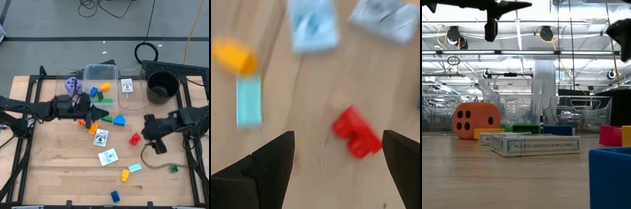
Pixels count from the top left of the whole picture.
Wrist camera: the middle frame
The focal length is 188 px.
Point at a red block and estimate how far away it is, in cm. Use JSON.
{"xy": [356, 138], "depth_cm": 23.4}
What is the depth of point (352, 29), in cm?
28.8
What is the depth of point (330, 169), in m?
0.242
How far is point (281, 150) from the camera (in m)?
0.080
